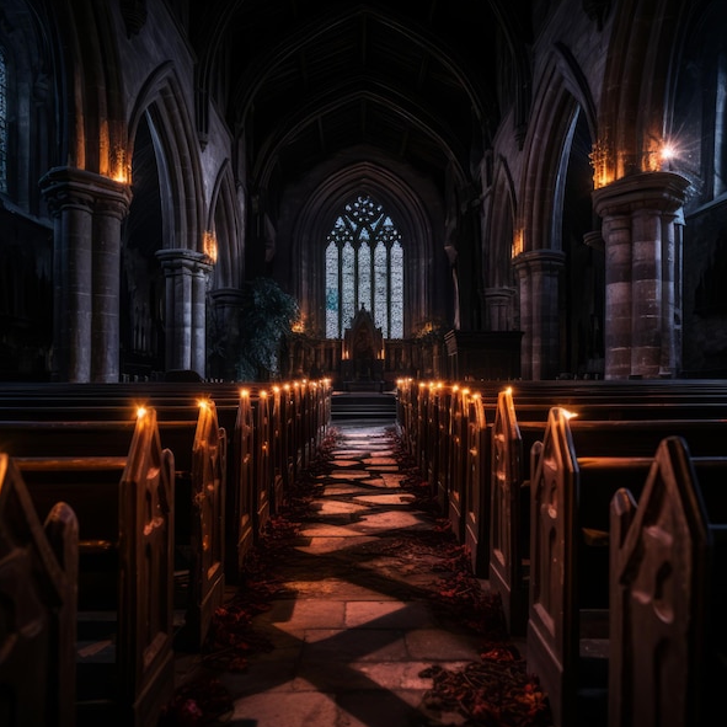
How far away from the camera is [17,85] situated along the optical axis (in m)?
13.9

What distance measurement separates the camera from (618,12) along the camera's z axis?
8627mm

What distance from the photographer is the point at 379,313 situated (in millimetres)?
25608

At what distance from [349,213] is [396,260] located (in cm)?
297

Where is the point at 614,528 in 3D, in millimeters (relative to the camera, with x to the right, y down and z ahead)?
(640, 420, 1472)

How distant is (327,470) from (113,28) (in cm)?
739

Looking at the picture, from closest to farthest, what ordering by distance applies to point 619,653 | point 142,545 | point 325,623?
1. point 619,653
2. point 142,545
3. point 325,623

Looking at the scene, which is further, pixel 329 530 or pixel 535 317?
pixel 535 317

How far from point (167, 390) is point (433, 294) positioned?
19779mm

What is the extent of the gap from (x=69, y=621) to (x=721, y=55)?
1524 cm

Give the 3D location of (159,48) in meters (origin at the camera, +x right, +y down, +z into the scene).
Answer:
(-3.82, -5.90, 10.76)

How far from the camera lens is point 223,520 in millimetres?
2870

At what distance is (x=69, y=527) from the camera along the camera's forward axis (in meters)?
1.28

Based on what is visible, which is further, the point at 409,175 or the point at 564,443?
the point at 409,175

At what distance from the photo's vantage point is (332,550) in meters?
3.74

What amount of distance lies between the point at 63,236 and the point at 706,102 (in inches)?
508

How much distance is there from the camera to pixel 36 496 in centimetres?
192

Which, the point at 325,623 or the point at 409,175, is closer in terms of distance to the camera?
the point at 325,623

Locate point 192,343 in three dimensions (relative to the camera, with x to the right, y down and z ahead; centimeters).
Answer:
(-407, -47, 1373)

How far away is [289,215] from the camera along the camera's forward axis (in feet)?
81.1

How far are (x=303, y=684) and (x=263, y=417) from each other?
87.0 inches

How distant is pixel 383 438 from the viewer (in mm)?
10464

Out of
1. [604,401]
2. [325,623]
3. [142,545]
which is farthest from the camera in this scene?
[604,401]
